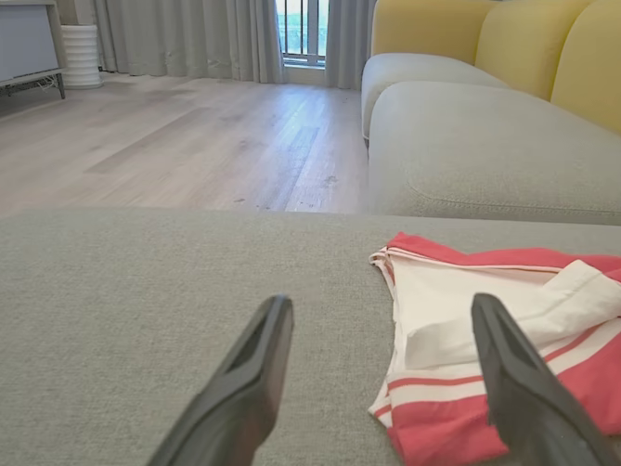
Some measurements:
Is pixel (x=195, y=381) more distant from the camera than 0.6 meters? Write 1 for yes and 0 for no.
0
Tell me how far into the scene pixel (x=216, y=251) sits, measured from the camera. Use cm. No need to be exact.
Depth: 36 centimeters.
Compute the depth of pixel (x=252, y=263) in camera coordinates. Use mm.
About 343 millimeters from the camera.
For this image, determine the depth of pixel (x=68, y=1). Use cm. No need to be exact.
Roughly 298 centimeters from the viewpoint.
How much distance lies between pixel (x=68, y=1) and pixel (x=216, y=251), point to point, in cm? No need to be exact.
It's about 325 centimeters.
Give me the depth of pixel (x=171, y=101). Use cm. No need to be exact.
Approximately 283 centimeters.
